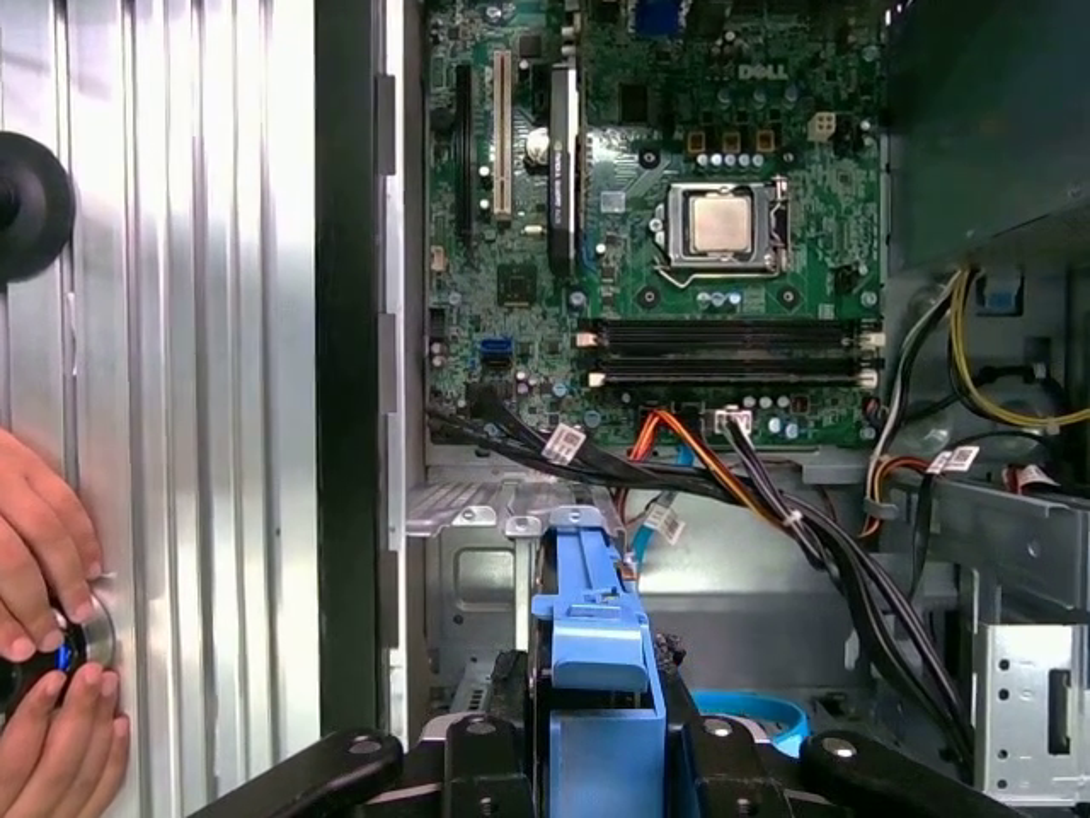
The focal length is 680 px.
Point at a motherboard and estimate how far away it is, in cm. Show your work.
Position in the image: (656, 169)
Opposite edges: (428, 224), (881, 224)
Span in the image = 881 − 428 = 453 px
Actual span ≈ 24.5 cm
Distance from the camera = focal length × actual span / span in the image = 680 × 24.5 / 453 = 36.8 cm
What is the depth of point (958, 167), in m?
0.305
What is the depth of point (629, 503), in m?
0.328
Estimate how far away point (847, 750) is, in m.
0.104
